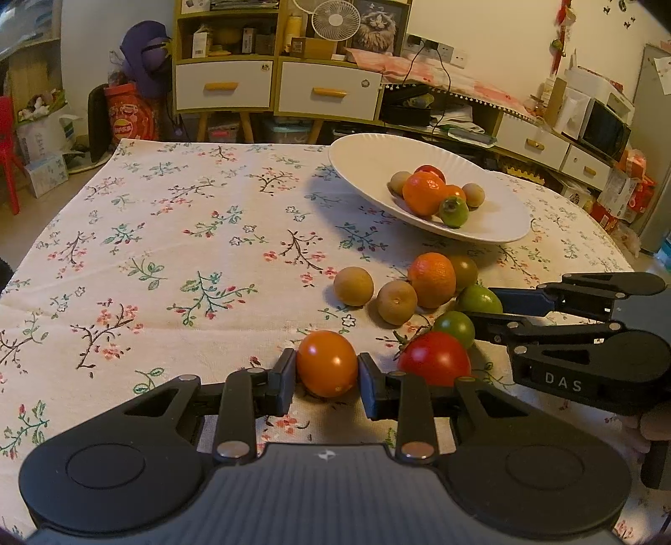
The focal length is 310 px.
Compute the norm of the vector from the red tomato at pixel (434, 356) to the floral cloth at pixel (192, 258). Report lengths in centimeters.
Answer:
Around 17.1 centimeters.
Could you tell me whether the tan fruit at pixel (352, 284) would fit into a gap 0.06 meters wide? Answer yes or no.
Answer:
yes
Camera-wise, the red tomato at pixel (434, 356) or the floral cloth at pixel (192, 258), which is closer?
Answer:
The red tomato, by the look of it.
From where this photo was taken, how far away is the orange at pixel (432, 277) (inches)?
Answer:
Approximately 7.5 inches.
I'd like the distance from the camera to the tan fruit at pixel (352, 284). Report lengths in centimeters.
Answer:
Depth: 18.8 centimeters.
